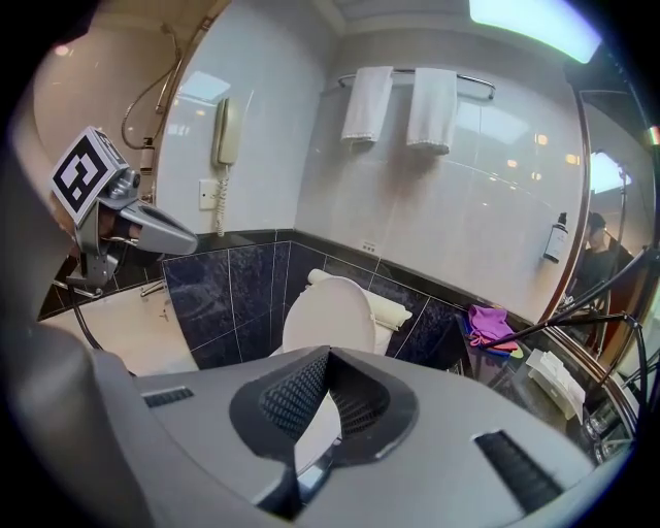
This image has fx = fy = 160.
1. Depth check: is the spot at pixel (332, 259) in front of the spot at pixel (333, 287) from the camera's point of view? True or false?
false
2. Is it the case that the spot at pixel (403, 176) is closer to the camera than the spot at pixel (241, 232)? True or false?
true
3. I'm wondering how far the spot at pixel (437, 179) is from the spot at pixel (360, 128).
31.0 cm
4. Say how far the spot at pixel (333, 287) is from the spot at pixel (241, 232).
40.7 cm
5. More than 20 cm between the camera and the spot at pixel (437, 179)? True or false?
true
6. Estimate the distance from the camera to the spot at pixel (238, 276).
60.5 cm
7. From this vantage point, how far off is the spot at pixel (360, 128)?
41.1 cm
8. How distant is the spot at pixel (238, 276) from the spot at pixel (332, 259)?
41.6 cm
